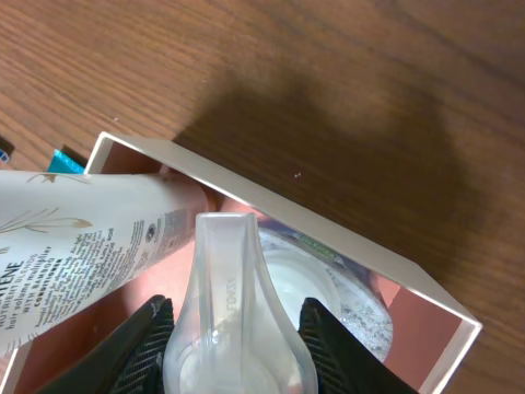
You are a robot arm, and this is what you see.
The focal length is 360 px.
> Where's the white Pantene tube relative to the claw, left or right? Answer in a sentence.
The side of the gripper that the white Pantene tube is on is the left.
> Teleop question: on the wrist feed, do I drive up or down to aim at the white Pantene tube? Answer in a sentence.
In the wrist camera image, pointing straight at the white Pantene tube requires the gripper to move up.
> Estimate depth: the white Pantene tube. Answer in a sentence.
Measured from the camera, the white Pantene tube is 0.089 m away.
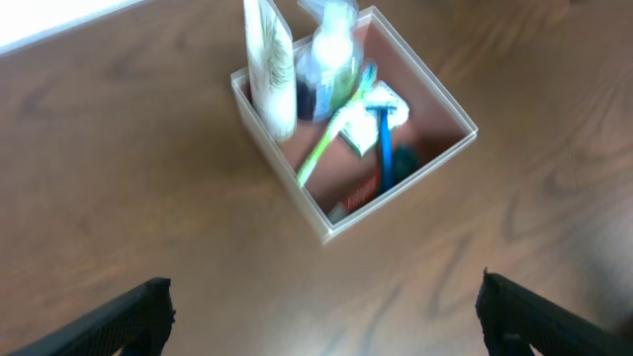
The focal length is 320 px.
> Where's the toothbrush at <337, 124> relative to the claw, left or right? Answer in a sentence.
The side of the gripper that the toothbrush at <337, 124> is on is the right.
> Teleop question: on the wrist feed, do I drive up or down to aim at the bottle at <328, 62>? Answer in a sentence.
In the wrist camera image, pointing straight at the bottle at <328, 62> requires the gripper to move up.
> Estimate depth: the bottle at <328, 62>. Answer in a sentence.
Measured from the camera, the bottle at <328, 62> is 0.317 m away.
